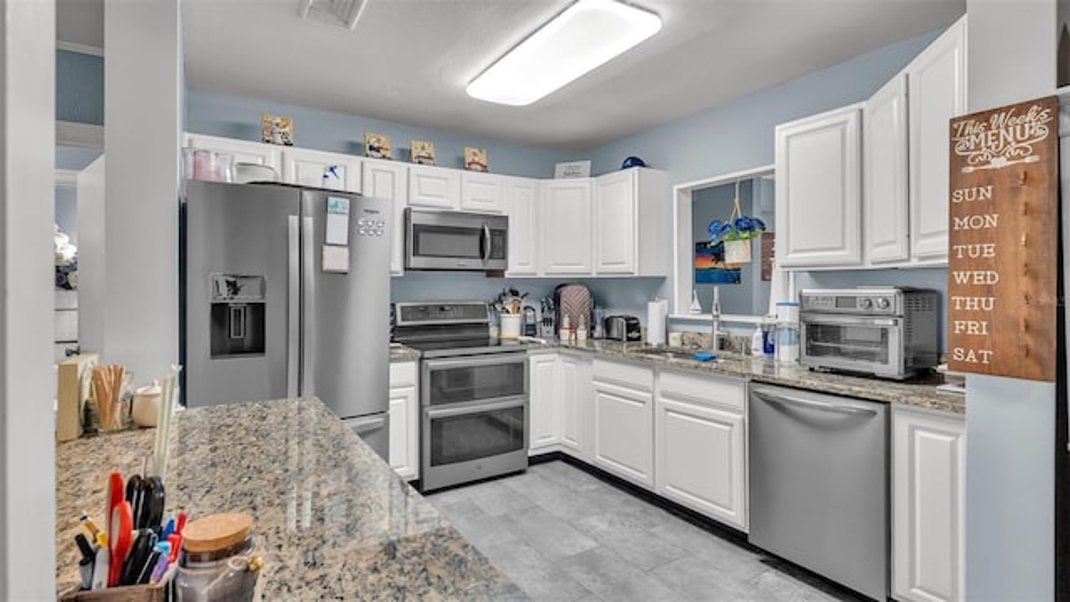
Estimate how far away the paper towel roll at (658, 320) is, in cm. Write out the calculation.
Opposite edges: (657, 298), (655, 346)
True size ≈ 33.3 cm
Apparent size = √((657 − 655)² + (346 − 298)²) = 48 px
Focal length ≈ 550 px
Depth = focal length × true size ÷ apparent size = 550 × 33.3 ÷ 48 = 381.6 cm
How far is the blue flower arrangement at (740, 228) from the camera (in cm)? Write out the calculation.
Opposite edges: (708, 232), (765, 225)
True size ≈ 35.5 cm
Apparent size = √((765 − 708)² + (232 − 225)²) = 57 px
Depth = focal length × true size ÷ apparent size = 550 × 35.5 ÷ 57 = 342.5 cm
